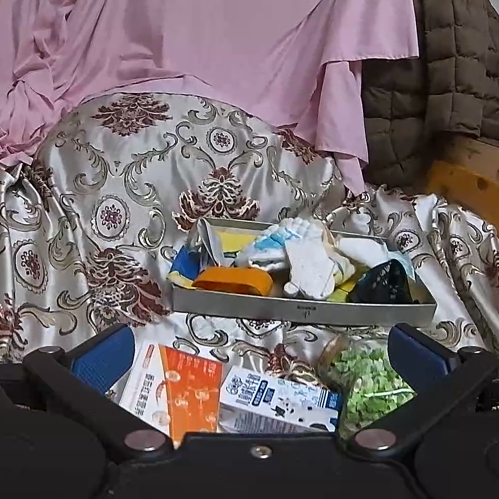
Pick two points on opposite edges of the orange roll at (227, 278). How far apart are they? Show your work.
Physical size ≈ 9.9 cm
Edge pixels: (197, 276), (274, 283)
Apparent size = √((274 - 197)² + (283 - 276)²) = 77 px
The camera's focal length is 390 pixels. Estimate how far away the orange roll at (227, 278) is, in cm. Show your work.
Distance = focal length × physical size / apparent size = 390 × 9.9 / 77 = 50.1 cm
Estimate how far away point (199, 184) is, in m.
0.716
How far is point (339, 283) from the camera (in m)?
0.559
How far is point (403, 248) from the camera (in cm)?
67.6
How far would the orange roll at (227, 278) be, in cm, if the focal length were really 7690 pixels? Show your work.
Distance = focal length × physical size / apparent size = 7690 × 9.9 / 77 = 988.7 cm
